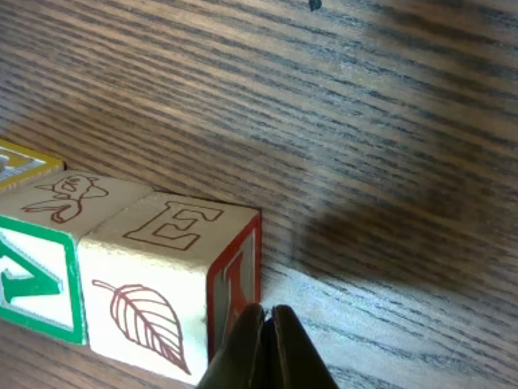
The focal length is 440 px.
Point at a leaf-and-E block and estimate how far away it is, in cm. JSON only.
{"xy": [169, 258], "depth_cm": 8.6}
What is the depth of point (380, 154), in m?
0.094
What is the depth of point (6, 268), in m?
0.101
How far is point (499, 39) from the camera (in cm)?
8.0
